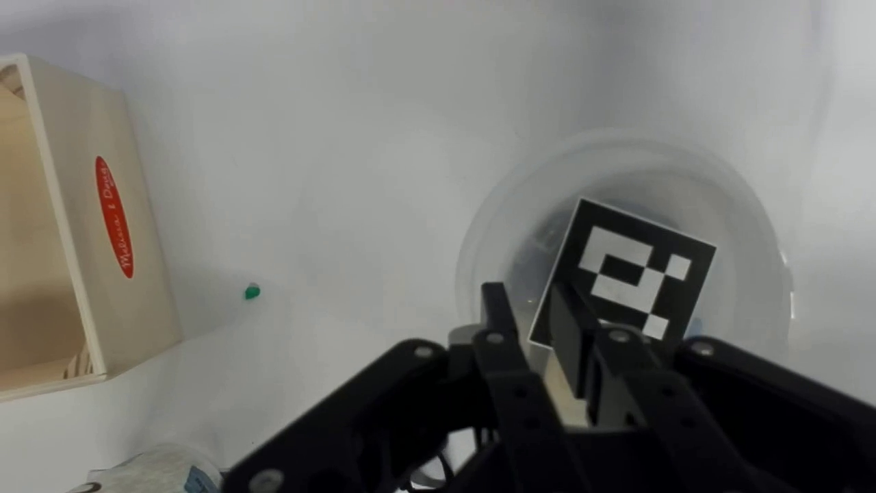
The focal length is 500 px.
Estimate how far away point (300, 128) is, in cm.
26.0
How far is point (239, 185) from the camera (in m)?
0.262
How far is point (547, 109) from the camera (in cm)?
26.1
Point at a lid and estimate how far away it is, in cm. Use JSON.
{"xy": [633, 263], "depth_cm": 18.2}
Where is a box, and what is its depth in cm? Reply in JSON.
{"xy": [86, 239], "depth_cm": 20.9}
